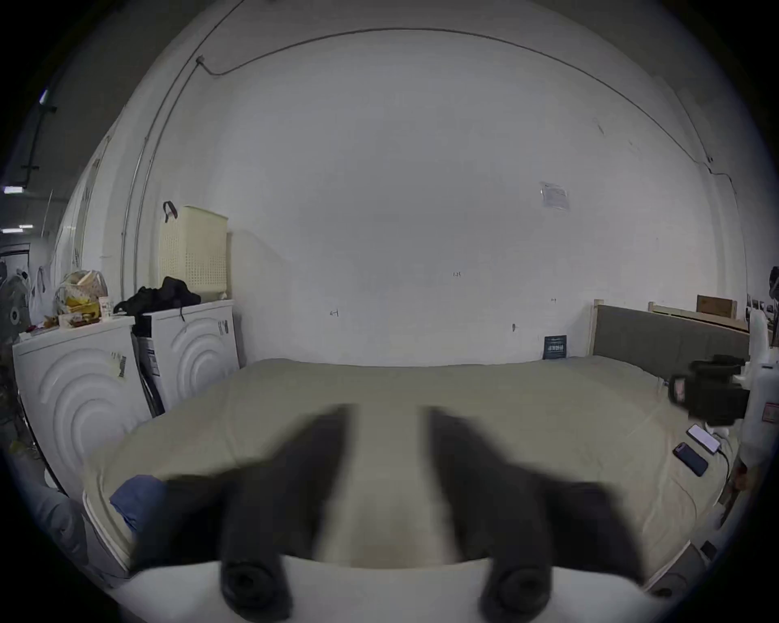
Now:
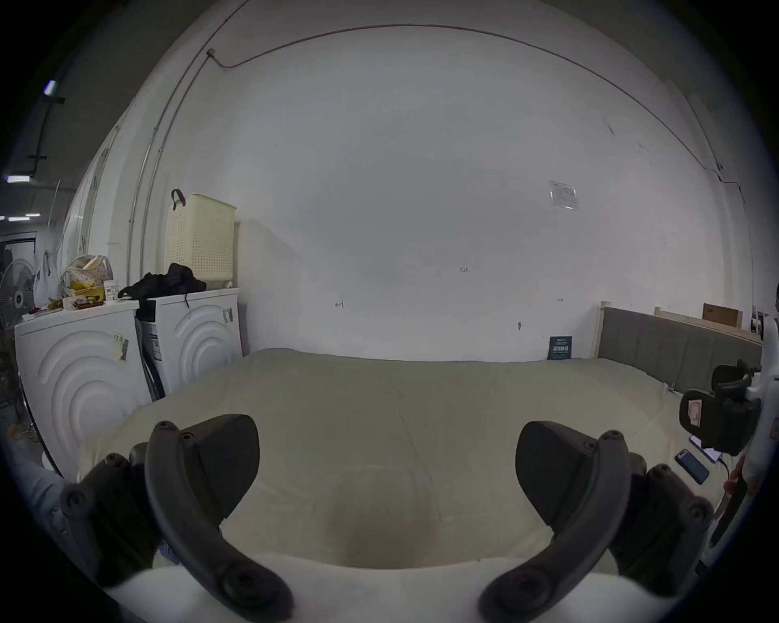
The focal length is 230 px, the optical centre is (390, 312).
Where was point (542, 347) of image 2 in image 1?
[537, 347]
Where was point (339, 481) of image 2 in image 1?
[343, 491]
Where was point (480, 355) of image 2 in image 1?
[476, 358]
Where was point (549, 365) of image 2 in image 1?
[545, 365]
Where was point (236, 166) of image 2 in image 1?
[226, 176]
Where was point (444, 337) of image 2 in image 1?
[440, 342]
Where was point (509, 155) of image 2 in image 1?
[499, 158]
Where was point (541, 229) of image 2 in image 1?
[532, 230]
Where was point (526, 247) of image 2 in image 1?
[518, 249]
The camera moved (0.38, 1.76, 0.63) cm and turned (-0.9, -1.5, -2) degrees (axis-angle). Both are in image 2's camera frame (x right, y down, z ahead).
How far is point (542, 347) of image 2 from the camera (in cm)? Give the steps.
Same point in image 1: (537, 347)
Lens distortion: too large to triangulate
Depth by eye ≈ 114.6 cm
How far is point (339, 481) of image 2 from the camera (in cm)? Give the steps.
Same point in image 1: (343, 491)
Lens distortion: too large to triangulate
Depth by eye ≈ 37.0 cm
